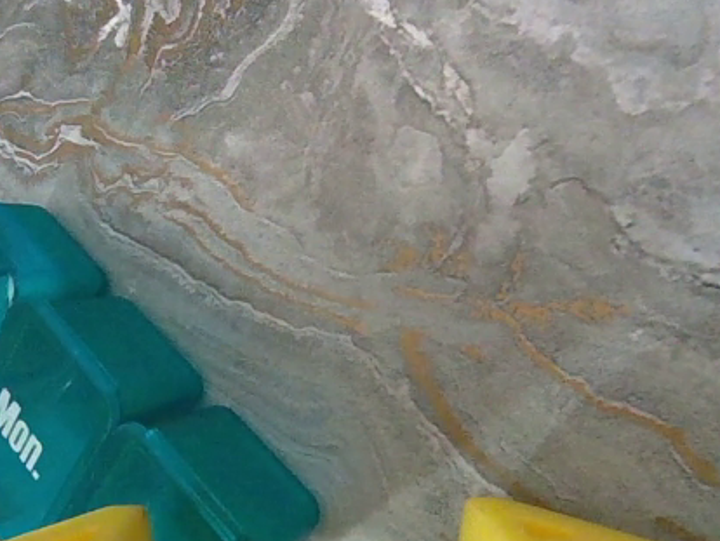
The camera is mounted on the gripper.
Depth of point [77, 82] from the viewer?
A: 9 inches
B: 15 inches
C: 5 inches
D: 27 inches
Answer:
C
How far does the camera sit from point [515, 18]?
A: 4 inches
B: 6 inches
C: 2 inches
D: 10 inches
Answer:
A
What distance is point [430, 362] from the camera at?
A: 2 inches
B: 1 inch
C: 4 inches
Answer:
C
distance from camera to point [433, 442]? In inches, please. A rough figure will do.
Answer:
4 inches.
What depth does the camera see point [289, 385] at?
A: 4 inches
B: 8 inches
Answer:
A
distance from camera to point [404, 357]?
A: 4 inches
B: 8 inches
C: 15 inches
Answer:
A
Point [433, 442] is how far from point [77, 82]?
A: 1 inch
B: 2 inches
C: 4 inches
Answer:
C
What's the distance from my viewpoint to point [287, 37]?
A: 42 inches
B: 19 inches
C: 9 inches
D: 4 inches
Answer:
D
